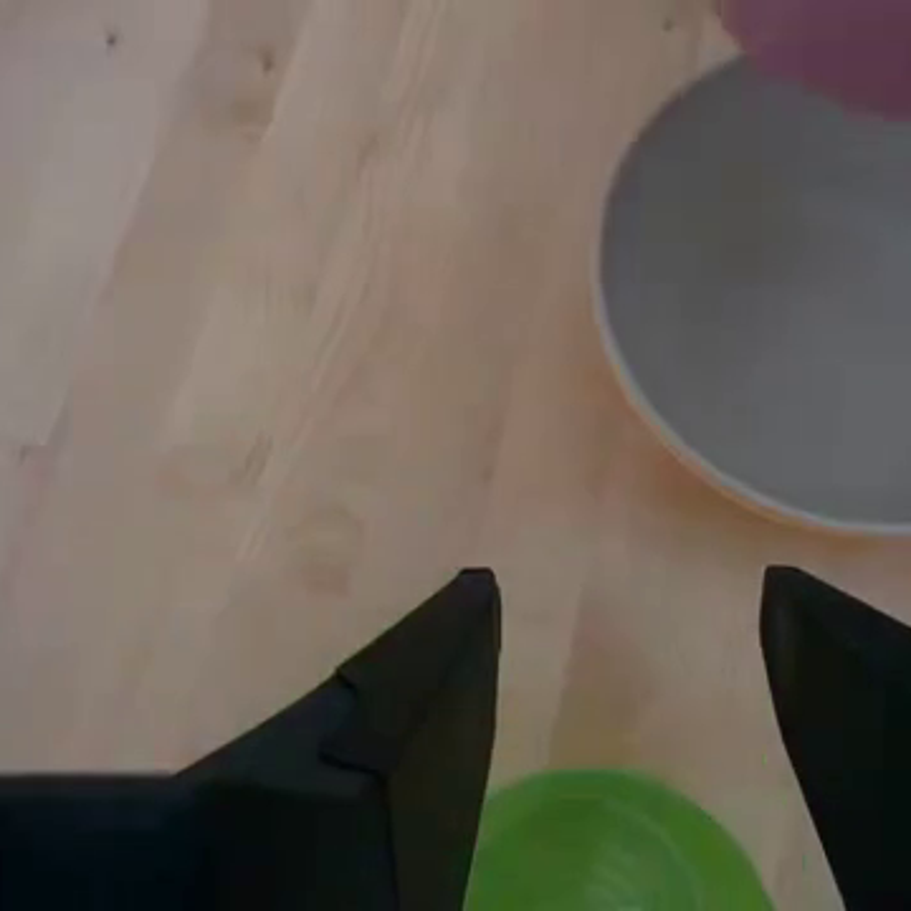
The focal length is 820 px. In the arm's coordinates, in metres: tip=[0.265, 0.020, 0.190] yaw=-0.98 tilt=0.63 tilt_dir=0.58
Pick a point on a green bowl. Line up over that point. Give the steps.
Green bowl: at (601, 843)
Going straight down, the gripper lands at: (591, 666)
Error right in the picture ≈ 0.003 m
Error up in the picture ≈ -0.061 m
Picture right, in the arm's axes = (cos(yaw), sin(yaw)) = (cos(-0.98), sin(-0.98)) = (0.557, -0.830)
Picture up, in the arm's axes = (-sin(yaw), cos(yaw)) = (0.830, 0.557)
Move = error right × picture right + error up × picture up = 0.003 × (0.557, -0.830) + (-0.061) × (0.830, 0.557) = (-0.049, -0.036) m
New position = tip + move = (0.265, 0.020) + (-0.049, -0.036) = (0.216, -0.016) m
Length of the move = √((-0.049)² + (-0.036)²) = 0.061 m
Lined up already (within 0.02 m)? 0.061 ≥ 0.02, so no
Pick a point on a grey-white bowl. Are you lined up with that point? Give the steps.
Grey-white bowl: at (871, 315)
Going straight down, the gripper lands at: (591, 666)
Error right in the picture ≈ 0.112 m
Error up in the picture ≈ 0.132 m
Picture right, in the arm's axes = (cos(yaw), sin(yaw)) = (cos(-0.98), sin(-0.98)) = (0.557, -0.830)
Picture up, in the arm's axes = (-sin(yaw), cos(yaw)) = (0.830, 0.557)
Move = error right × picture right + error up × picture up = 0.112 × (0.557, -0.830) + 0.132 × (0.830, 0.557) = (0.172, -0.019) m
New position = tip + move = (0.265, 0.020) + (0.172, -0.019) = (0.437, 0.001) m
Length of the move = √(0.172² + (-0.019)²) = 0.173 m
Lined up (within 0.02 m)? 0.173 ≥ 0.02, so no
